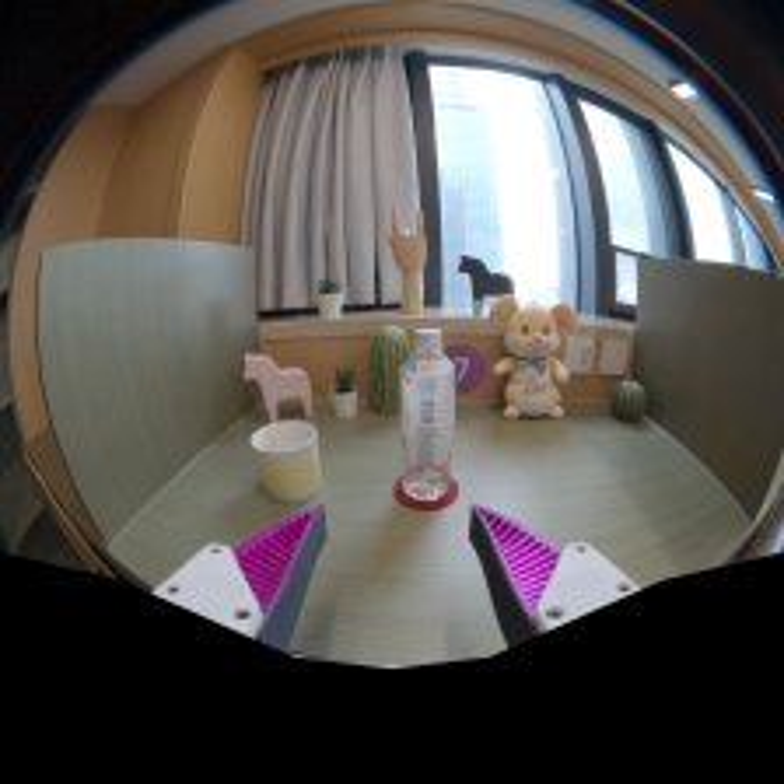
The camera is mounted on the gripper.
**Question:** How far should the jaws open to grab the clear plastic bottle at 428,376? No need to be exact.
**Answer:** 6 centimeters

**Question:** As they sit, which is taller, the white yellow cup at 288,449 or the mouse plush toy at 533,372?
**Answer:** The mouse plush toy

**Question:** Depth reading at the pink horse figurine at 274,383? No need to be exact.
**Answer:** 61 centimeters

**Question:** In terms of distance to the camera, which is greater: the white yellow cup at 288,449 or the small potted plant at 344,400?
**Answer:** The small potted plant

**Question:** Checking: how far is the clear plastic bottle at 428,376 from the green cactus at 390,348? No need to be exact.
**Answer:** 30 centimeters

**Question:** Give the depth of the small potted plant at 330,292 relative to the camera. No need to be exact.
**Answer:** 69 centimeters

